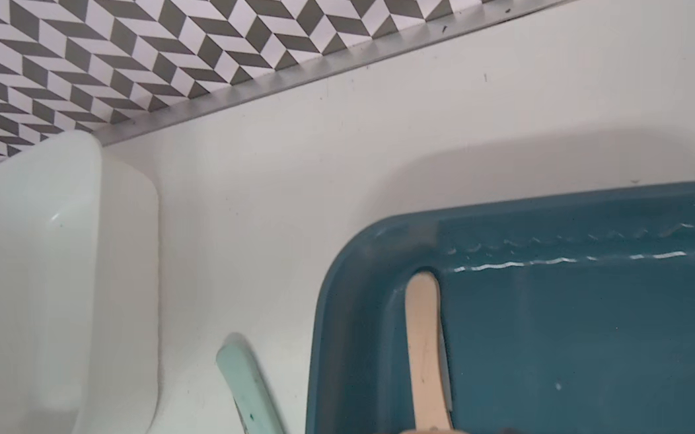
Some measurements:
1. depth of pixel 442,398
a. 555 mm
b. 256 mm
b.
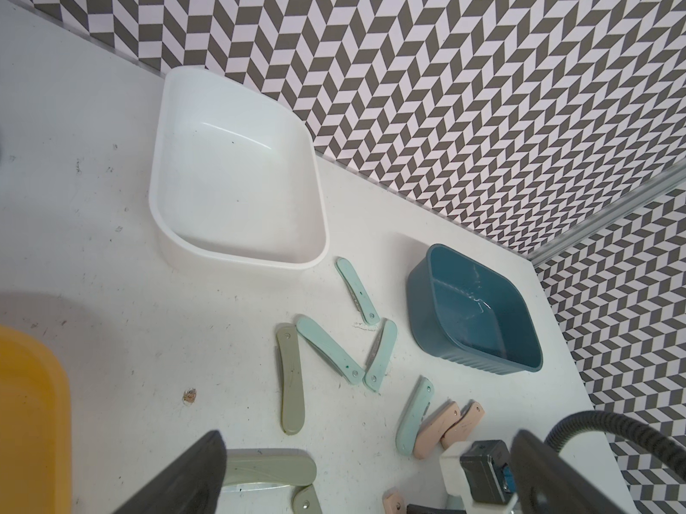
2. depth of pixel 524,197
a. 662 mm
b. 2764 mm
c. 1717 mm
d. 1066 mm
a.
